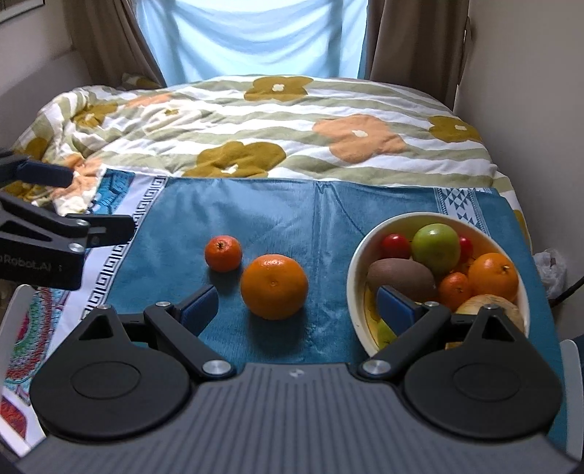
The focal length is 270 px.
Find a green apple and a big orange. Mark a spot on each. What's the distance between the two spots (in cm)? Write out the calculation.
Green apple: at (434, 244), depth: about 23.3 cm
Big orange: at (274, 282), depth: about 21.7 cm
Difference across the image: about 15.1 cm
Depth difference = 23.3 - 21.7 = 1.6 cm
Distance = sqrt(difference across the image^2 + depth difference^2) = sqrt(15.1^2 + 1.6^2) = 15.2 cm
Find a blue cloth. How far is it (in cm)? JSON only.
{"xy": [197, 40], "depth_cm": 121.6}
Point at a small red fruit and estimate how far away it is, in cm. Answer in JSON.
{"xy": [394, 245], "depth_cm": 25.4}
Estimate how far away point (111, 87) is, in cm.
115.2
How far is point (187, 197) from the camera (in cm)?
34.8
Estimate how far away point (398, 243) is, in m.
0.254
